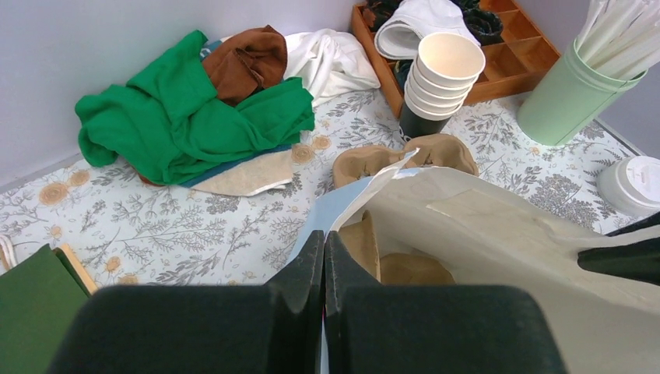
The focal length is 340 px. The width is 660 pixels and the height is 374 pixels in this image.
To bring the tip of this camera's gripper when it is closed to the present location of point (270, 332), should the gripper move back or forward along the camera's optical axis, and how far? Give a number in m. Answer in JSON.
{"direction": "back", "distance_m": 0.115}

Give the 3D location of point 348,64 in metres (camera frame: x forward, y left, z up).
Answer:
(0.597, -0.030, 0.226)

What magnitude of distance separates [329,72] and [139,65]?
30.4 cm

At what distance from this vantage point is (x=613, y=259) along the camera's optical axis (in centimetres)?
15.9

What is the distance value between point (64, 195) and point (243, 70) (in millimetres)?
341

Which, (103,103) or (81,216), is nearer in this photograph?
(103,103)

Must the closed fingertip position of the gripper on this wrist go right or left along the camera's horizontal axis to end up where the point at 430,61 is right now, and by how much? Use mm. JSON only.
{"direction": "right", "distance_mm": 131}

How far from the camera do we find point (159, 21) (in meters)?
0.47

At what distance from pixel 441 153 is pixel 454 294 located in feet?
1.76

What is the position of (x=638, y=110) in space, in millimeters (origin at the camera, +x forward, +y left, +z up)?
(627, -581, 152)

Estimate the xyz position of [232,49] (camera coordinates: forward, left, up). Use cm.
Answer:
(45.7, 13.6, 19.4)

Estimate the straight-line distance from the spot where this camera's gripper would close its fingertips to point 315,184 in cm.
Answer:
39.2

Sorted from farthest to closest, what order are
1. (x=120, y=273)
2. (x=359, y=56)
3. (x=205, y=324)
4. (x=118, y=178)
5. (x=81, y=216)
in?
(x=359, y=56) > (x=118, y=178) > (x=81, y=216) > (x=120, y=273) > (x=205, y=324)

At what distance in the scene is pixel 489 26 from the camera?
0.64 metres

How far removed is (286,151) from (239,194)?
9.8 cm

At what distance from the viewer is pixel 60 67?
443mm

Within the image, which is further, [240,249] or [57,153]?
[57,153]

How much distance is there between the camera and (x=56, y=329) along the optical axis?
411 millimetres

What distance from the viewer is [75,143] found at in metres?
0.53

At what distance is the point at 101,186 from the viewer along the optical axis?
1.708 ft

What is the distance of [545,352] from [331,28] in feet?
2.41

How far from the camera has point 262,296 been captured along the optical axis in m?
0.03

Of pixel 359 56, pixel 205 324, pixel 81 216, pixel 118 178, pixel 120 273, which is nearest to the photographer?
pixel 205 324

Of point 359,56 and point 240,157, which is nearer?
point 240,157

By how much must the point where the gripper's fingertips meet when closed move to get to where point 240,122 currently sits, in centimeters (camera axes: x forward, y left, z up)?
(31.4, 12.4, 11.3)

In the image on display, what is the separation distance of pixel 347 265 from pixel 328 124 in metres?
0.52

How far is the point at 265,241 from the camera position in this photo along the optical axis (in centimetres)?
49.2
